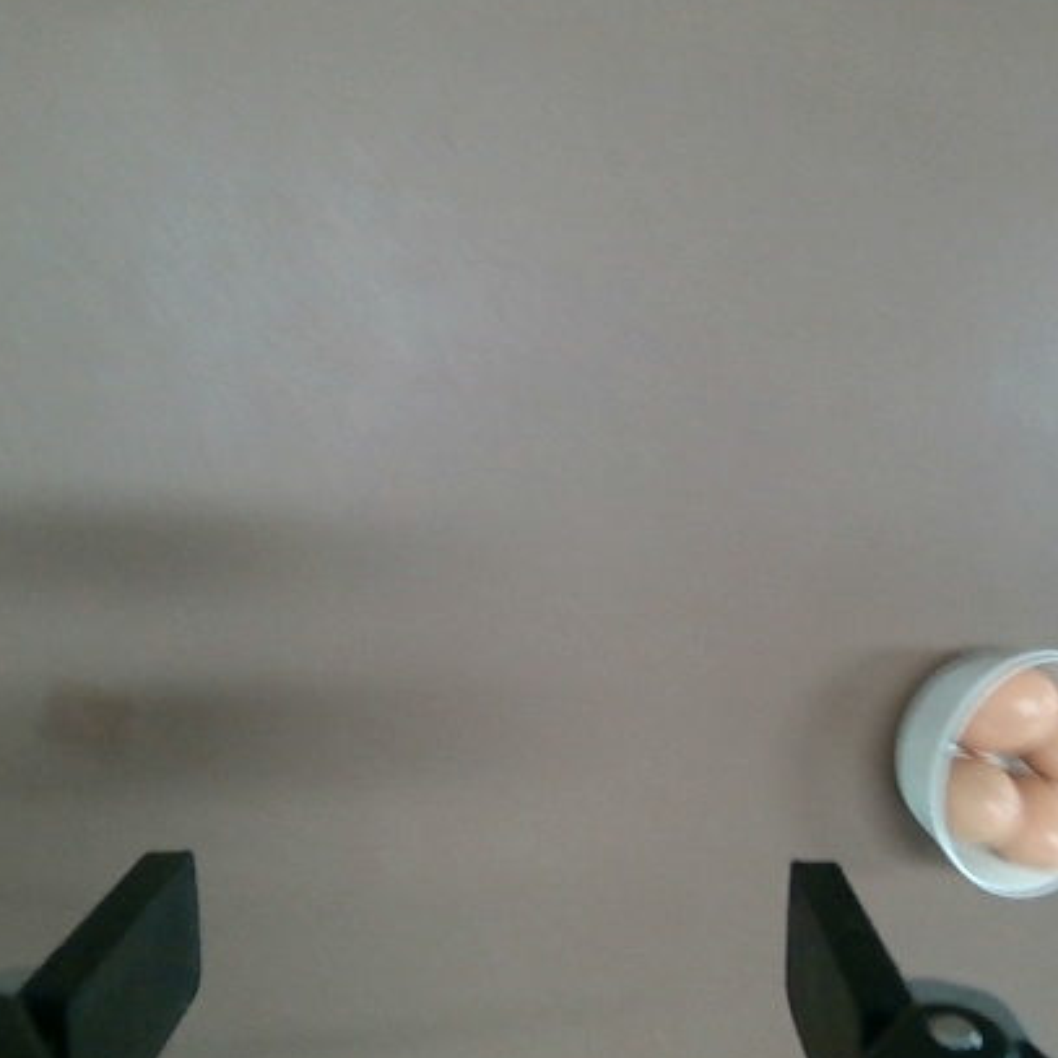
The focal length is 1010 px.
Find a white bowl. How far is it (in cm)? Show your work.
Location: (939, 710)
Edges: (1016, 653), (1016, 898)
Apparent size = 898 − 653 = 245 px
Actual size ≈ 11.9 cm
Depth = focal length × actual size ÷ apparent size = 1010 × 11.9 ÷ 245 = 49.1 cm
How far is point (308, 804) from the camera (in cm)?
40.9
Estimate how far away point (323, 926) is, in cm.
41.7
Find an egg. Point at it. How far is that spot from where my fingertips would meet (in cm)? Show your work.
Where the fingertips would meet: pixel (501, 880), depth ≈ 16.4 cm
Egg: pixel (1020, 716), depth ≈ 46.9 cm
Forward = object depth − fingertip depth = 46.9 − 16.4 = 30.5 cm
Right of the fingertips ≈ 22.3 cm
Down from the fingertips ≈ 3.5 cm
Distance = √(forward² + right² + down²) = √(30.5² + 22.3² + 3.5²) = 37.9 cm
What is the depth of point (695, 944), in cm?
47.9
